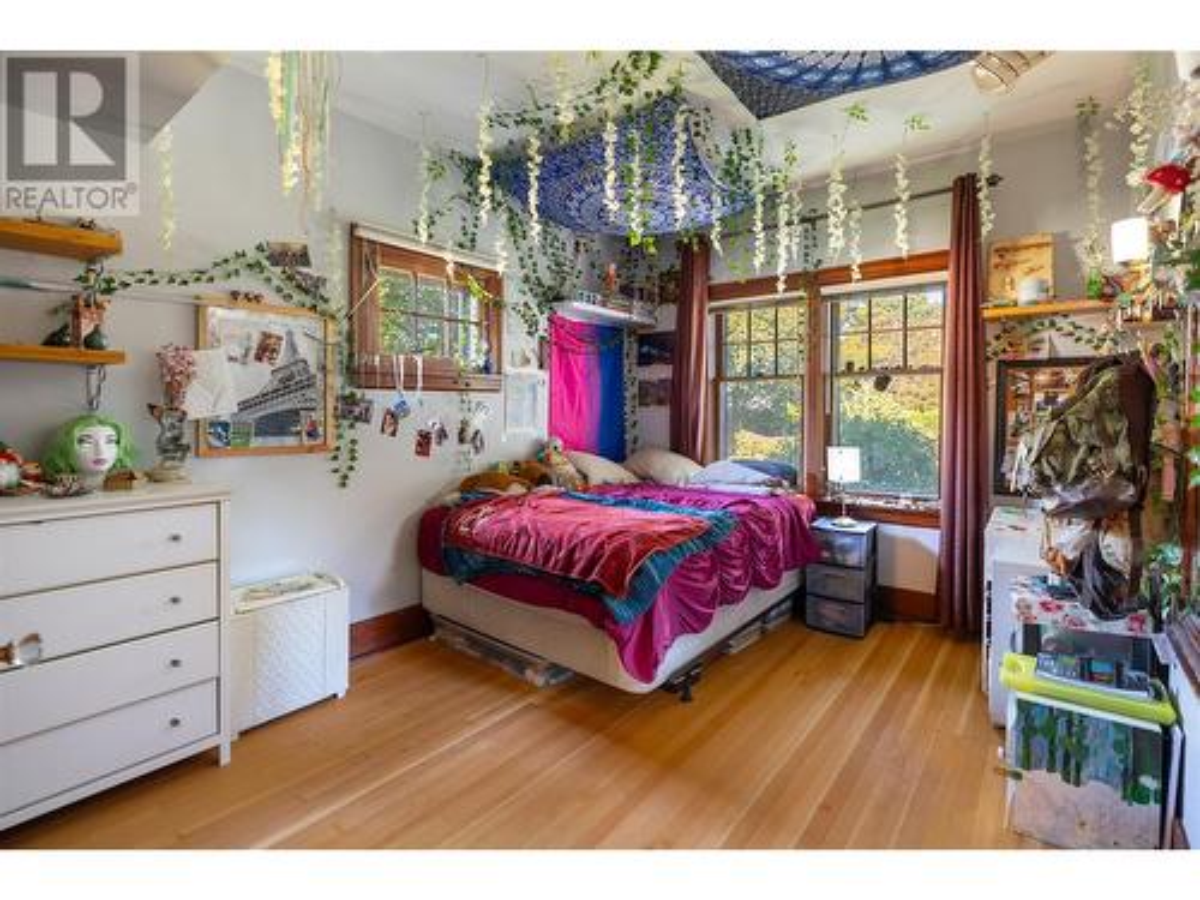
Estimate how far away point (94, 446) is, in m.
1.938
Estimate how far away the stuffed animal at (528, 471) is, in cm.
362.3
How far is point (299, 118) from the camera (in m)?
1.282
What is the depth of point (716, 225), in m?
2.965
